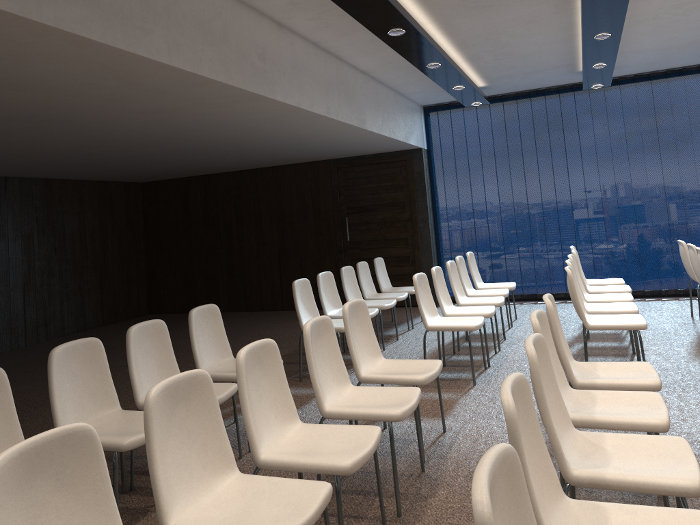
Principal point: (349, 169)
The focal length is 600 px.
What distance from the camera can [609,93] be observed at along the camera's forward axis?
863cm

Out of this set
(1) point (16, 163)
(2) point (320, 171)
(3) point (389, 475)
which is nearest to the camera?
(3) point (389, 475)

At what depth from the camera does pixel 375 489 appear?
3.16 metres

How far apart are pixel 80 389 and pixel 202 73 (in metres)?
2.04

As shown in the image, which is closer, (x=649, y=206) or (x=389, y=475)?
(x=389, y=475)

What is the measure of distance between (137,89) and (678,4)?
481 centimetres

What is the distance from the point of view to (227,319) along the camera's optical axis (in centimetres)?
964

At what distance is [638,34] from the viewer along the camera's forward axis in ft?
21.1

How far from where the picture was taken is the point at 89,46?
3214 millimetres

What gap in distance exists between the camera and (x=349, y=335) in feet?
12.2

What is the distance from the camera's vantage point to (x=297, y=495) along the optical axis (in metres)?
2.13

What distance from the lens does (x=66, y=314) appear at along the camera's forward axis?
30.8 feet

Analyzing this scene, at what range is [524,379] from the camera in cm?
192

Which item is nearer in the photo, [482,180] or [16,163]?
[16,163]

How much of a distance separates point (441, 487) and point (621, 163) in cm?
663

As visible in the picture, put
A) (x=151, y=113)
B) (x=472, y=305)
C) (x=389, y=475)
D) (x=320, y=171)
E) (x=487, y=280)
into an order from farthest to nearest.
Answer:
(x=320, y=171) → (x=487, y=280) → (x=472, y=305) → (x=151, y=113) → (x=389, y=475)

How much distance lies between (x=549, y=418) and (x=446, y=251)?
7297mm

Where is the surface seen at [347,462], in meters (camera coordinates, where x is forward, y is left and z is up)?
(2.36, 0.01, -1.15)

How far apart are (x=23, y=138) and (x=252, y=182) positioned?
195 inches

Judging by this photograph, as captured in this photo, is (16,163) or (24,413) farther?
(16,163)

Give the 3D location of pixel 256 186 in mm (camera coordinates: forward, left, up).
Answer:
(10410, 1621, -283)

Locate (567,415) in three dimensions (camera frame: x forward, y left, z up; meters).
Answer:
(2.49, -0.90, -1.02)

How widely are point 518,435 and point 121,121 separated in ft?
15.1
